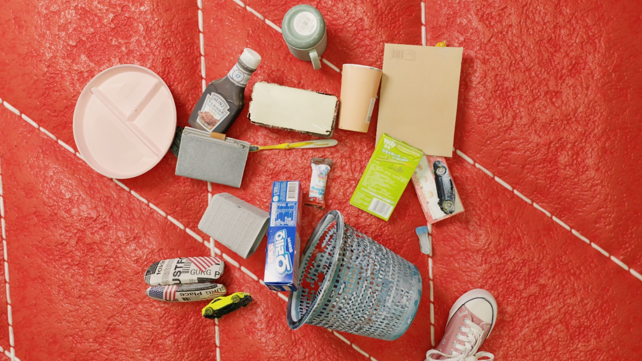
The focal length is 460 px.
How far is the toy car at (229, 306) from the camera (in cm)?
94.0
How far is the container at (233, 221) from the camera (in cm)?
90.8
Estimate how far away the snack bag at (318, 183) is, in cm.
92.6
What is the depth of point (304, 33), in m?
0.83
